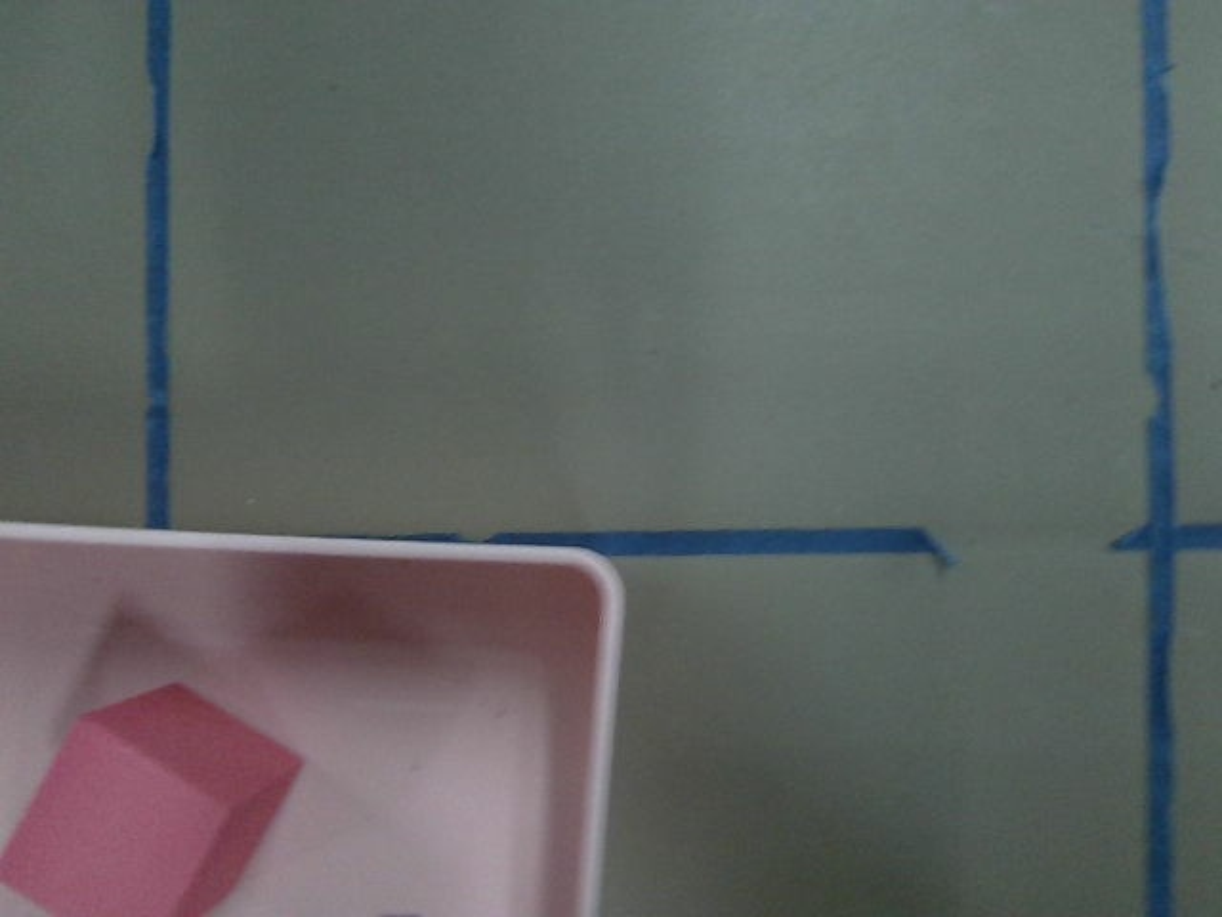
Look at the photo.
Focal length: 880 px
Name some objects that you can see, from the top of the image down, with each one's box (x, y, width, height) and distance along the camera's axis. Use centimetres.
blue tape strip: [145, 0, 27, 529], 36.6 cm
blue tape strip: [1142, 0, 34, 917], 33.8 cm
pink plastic bin: [0, 523, 622, 394], 35.0 cm
blue tape strip: [359, 527, 598, 38], 34.9 cm
red cube: [0, 684, 302, 233], 29.3 cm

